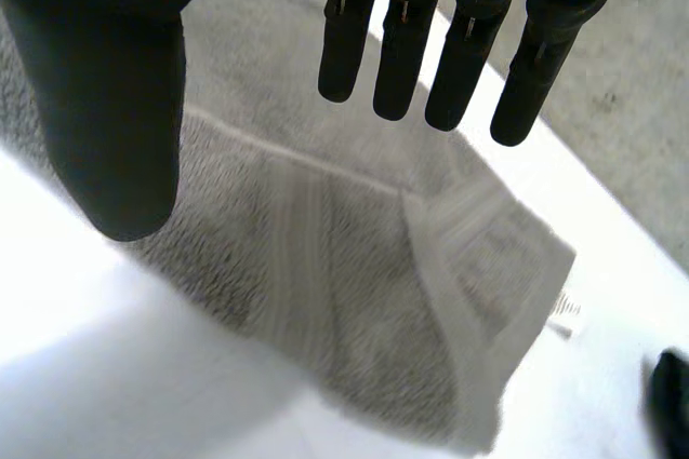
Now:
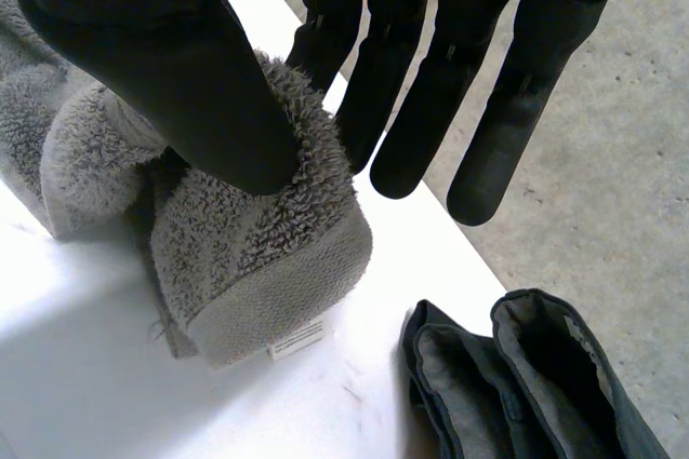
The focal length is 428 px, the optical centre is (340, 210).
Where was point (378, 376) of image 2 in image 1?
[633, 441]
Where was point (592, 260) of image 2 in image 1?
out of view
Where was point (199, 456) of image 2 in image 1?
out of view
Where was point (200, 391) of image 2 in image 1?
[473, 452]
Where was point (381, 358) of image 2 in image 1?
[631, 418]
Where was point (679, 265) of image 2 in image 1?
out of view
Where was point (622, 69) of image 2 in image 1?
out of view
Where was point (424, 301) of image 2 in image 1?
[669, 355]
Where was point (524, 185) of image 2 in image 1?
out of view
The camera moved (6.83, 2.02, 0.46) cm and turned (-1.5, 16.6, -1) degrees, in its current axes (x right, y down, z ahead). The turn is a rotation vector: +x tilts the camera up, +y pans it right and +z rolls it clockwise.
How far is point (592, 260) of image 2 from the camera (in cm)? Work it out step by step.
Same point in image 1: out of view, so can't triangulate
Depth by eye ≈ 54.9 cm
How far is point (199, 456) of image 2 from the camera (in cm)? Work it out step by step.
Same point in image 1: out of view, so can't triangulate
Depth by eye ≈ 18.6 cm
